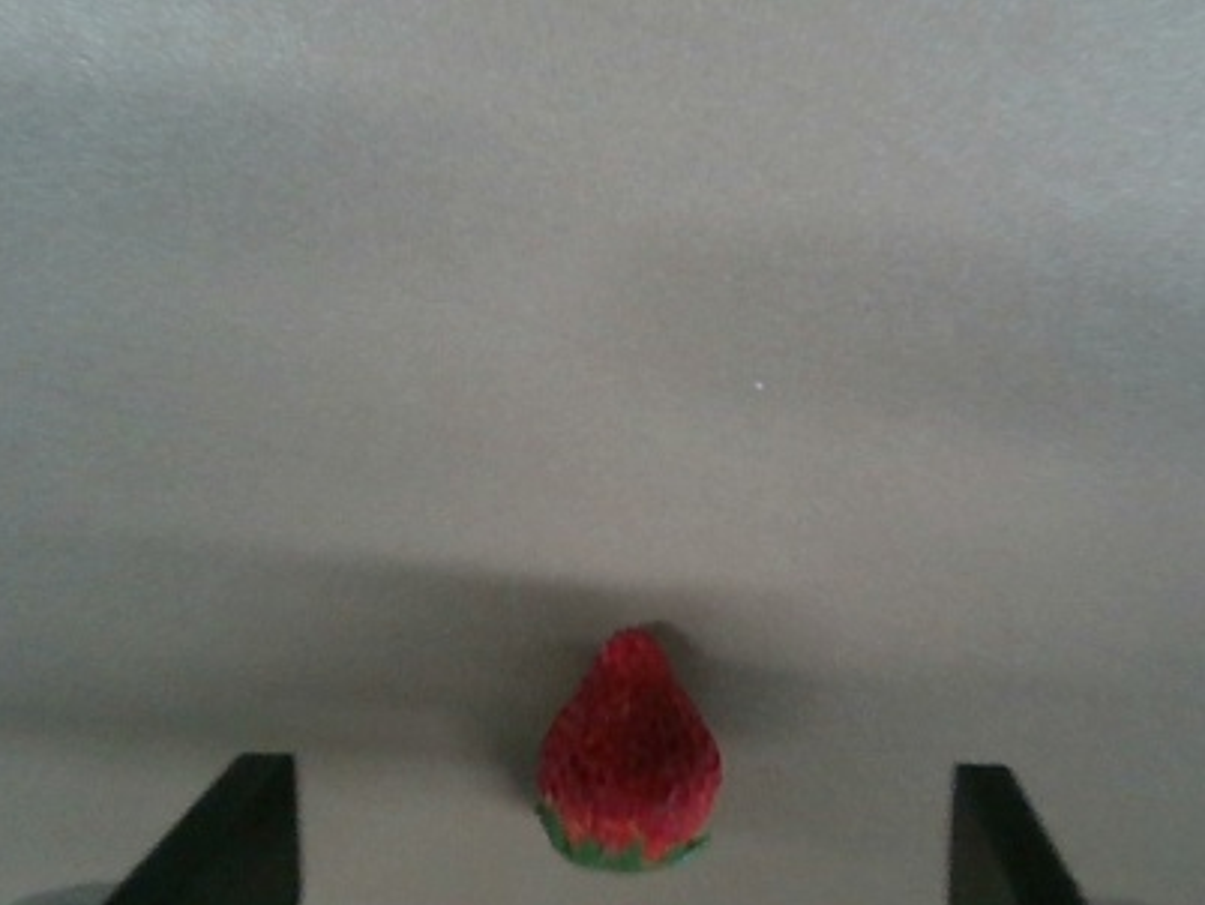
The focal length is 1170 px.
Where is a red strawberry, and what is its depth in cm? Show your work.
Location: (633, 768)
Endpoints: (577, 693), (672, 860)
Size in the image = sqrt((672 - 577)**2 + (860 - 693)**2) = 192 px
Real size ~ 3.1 cm
Depth = focal length * real size / size in the image = 1170 * 3.1 / 192 = 18.9 cm
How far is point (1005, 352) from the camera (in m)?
0.195
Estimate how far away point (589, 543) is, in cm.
19.9
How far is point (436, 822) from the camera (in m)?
0.209
